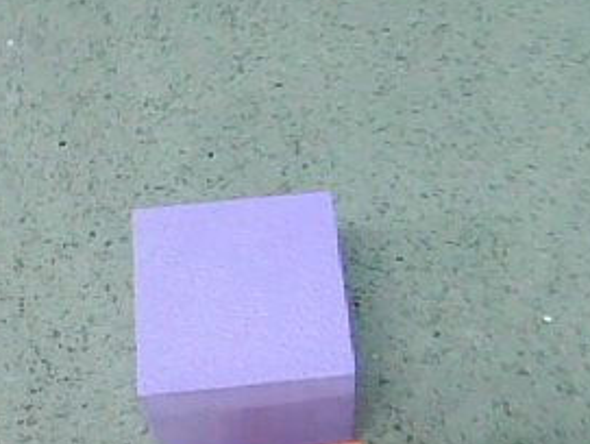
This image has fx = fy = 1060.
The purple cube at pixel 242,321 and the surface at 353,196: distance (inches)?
~4.1 inches
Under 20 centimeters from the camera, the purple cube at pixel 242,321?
No
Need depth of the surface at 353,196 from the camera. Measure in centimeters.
~38.8 centimeters
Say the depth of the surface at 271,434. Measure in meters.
~0.320 meters
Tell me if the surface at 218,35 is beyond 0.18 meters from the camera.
Yes
